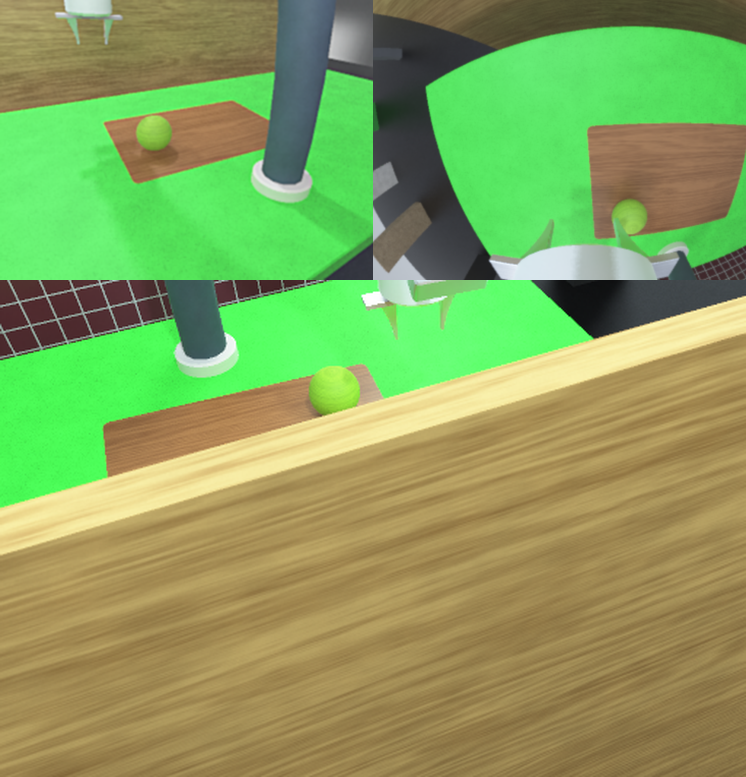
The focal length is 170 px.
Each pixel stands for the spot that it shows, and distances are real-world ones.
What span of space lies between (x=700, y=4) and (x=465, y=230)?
6.978ft

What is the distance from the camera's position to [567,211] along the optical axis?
0.331m

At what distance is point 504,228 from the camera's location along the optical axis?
375 millimetres

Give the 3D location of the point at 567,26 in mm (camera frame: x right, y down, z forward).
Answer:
(17, -445, 587)

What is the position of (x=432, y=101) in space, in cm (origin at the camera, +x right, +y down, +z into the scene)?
(-29.0, -9.5, 32.0)

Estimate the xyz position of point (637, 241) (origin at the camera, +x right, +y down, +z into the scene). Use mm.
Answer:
(178, 238, 327)

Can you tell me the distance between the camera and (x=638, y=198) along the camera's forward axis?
0.298 meters

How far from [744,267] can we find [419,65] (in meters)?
2.375

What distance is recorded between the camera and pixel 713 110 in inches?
9.07

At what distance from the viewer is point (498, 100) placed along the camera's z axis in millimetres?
295

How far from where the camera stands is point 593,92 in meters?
0.266

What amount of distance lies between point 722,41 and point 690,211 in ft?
1.237

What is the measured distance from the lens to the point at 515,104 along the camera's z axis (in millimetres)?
293

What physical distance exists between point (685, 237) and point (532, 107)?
468 millimetres

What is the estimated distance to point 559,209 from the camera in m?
0.332

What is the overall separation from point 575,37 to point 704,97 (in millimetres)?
249

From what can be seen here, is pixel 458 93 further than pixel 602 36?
Yes

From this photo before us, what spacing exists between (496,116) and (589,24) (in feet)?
1.777

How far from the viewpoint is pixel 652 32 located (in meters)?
0.223
